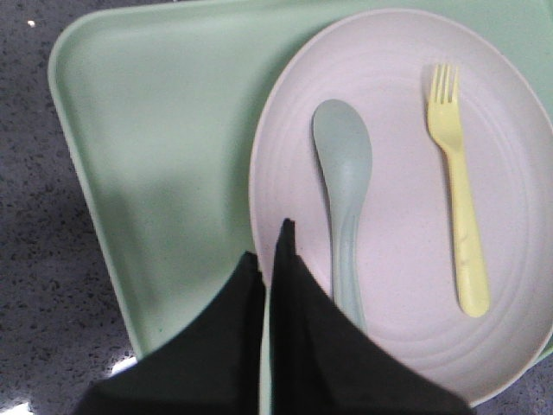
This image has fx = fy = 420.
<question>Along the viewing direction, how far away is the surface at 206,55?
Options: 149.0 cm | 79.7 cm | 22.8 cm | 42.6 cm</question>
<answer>22.8 cm</answer>
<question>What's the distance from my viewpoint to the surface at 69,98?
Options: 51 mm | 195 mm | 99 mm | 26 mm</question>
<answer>195 mm</answer>
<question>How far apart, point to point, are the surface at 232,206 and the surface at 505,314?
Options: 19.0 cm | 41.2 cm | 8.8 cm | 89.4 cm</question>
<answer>19.0 cm</answer>
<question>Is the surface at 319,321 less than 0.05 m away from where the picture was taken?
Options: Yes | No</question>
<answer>No</answer>
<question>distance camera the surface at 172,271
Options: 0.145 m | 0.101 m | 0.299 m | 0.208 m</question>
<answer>0.208 m</answer>
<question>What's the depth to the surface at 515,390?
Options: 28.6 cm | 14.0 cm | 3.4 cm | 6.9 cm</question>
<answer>28.6 cm</answer>
